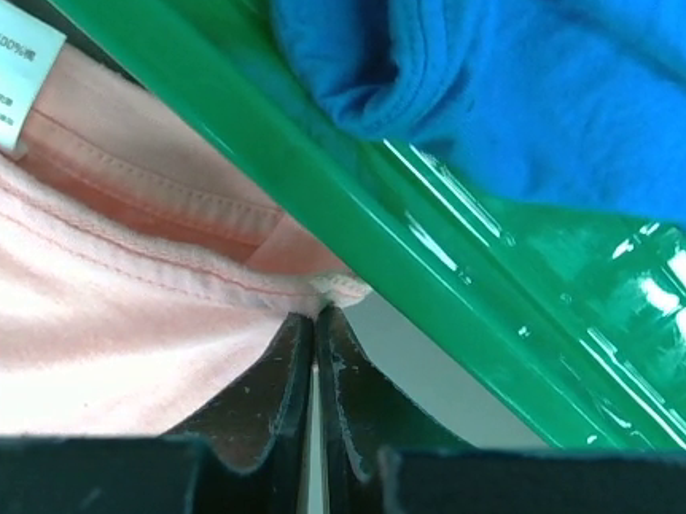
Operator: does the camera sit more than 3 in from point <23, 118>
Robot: Yes.
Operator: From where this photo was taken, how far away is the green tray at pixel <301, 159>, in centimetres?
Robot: The camera is 10.0 cm from the green tray at pixel <301, 159>.
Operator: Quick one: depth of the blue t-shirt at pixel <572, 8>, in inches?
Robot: 5.3 in, roughly.
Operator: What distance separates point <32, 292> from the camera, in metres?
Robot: 0.158 m.
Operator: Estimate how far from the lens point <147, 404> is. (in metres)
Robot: Point <147, 404> sits about 0.172 m away.
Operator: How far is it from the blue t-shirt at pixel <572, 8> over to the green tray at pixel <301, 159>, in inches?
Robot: It's about 3.0 in.
